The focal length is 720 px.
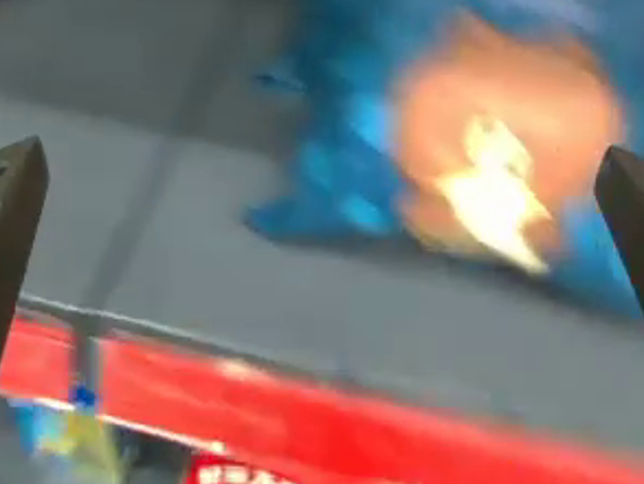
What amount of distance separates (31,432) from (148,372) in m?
0.410

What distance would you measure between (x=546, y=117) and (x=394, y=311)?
10.8 centimetres

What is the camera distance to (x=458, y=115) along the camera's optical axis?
280 millimetres

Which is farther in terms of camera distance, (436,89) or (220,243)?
(220,243)

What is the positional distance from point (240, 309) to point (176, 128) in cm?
12.1

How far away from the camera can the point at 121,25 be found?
0.435 meters

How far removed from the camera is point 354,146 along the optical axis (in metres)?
0.294

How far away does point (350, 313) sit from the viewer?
32.6 centimetres

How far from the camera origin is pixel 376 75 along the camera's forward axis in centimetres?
28.8

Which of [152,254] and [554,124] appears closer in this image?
[554,124]

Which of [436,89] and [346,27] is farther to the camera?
[346,27]

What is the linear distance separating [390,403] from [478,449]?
0.041 metres

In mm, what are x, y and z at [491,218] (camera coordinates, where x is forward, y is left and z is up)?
(288, -66, 10)

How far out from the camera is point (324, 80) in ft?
1.101

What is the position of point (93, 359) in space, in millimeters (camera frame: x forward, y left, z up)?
(317, 101, -52)

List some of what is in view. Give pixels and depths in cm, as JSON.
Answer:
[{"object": "blue snack bag", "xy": [500, 78], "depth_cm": 27.7}]

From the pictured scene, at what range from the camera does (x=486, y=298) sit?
33.6 centimetres

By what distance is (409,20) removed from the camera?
0.298m
